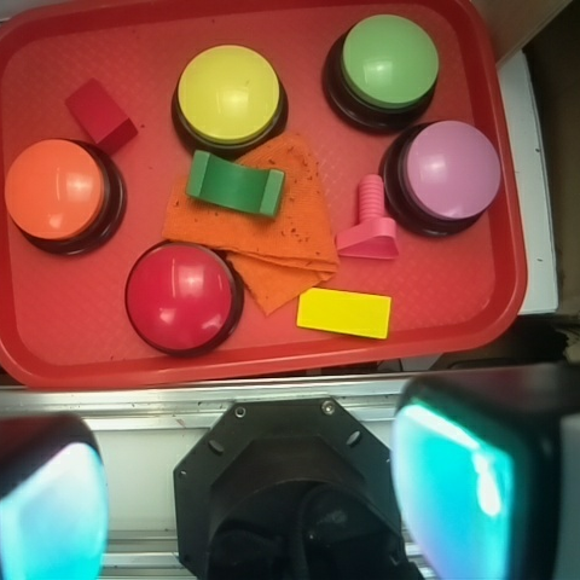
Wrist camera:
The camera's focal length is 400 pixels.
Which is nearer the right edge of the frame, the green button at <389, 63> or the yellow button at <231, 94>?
the green button
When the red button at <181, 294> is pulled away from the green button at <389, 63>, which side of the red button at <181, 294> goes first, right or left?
left
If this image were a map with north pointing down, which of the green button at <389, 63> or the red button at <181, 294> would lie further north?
the red button
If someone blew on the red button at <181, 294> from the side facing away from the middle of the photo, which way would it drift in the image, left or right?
right
